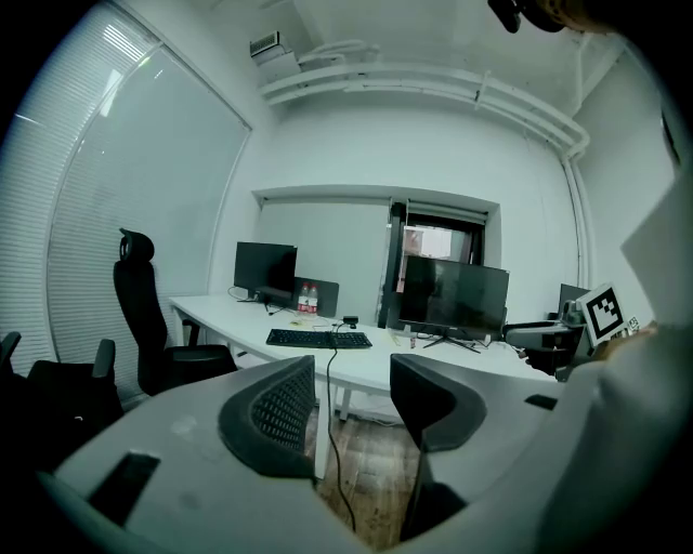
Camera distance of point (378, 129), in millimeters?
Approximately 1134 millimeters.
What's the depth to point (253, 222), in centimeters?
Looks like 143.0 centimeters.
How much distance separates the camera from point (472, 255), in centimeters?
It's about 122.1 centimeters away.
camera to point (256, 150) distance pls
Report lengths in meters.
Roughly 1.242 meters.
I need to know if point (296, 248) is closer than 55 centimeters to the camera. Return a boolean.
False
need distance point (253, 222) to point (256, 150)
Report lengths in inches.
~28.6 inches
